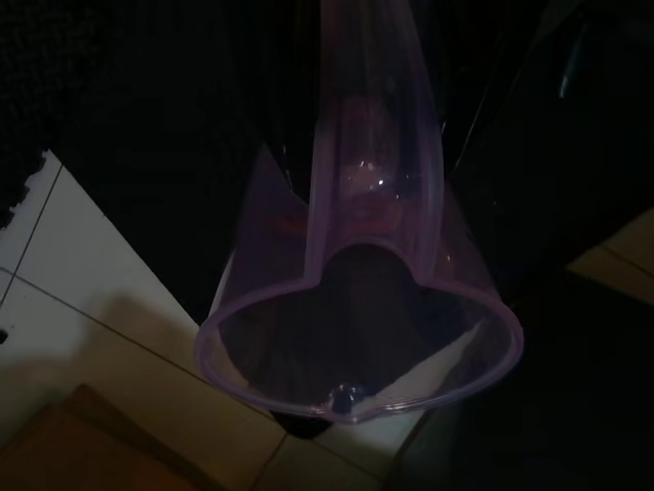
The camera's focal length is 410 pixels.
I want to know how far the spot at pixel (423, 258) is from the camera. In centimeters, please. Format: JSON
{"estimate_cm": 8.1}
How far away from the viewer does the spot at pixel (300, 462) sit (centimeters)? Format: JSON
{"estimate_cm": 79.1}
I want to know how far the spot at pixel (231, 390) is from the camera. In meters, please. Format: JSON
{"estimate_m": 0.134}
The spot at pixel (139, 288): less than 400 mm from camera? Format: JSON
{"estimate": false}
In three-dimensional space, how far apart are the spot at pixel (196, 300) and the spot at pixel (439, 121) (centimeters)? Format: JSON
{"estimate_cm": 69.2}
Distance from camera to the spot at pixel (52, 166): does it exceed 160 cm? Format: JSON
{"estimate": false}
